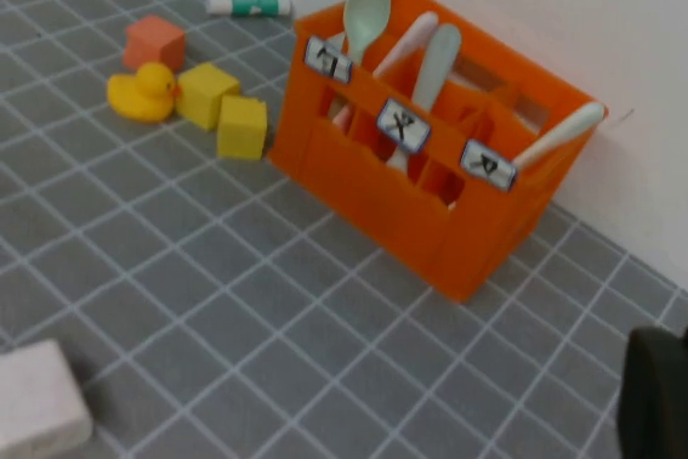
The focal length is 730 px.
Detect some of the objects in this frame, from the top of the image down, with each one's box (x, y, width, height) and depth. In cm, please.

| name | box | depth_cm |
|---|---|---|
| white plastic utensil | [332, 11, 106, 119] | 54.1 |
| orange block | [124, 15, 62, 57] | 60.8 |
| white plastic utensil | [386, 24, 75, 150] | 51.3 |
| yellow rubber duck | [107, 62, 73, 61] | 57.8 |
| yellow block | [176, 63, 64, 67] | 58.0 |
| yellow block | [217, 95, 51, 64] | 57.2 |
| white plastic utensil | [512, 102, 93, 70] | 51.2 |
| white block | [0, 340, 92, 119] | 36.6 |

